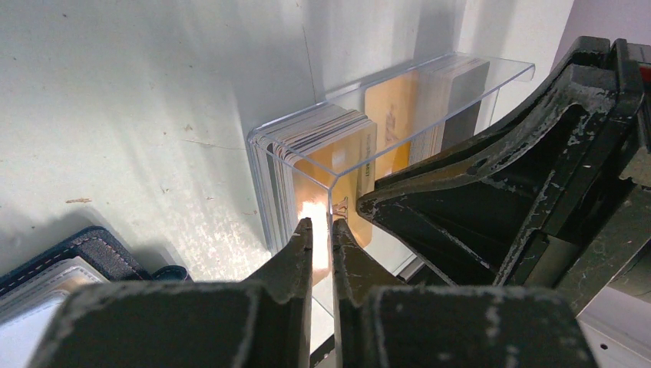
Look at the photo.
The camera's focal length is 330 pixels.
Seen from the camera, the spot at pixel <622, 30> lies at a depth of 42.6 cm.
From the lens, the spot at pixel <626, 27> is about 42.4 cm away.
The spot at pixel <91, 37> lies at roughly 10.7 cm from the camera.
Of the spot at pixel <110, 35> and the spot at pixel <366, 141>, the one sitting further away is the spot at pixel <366, 141>.
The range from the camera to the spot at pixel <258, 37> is 14.6 cm.
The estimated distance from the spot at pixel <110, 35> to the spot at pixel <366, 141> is 11.3 cm.
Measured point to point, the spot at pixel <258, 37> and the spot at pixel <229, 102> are 3.1 cm apart.
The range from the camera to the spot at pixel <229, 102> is 15.0 cm.
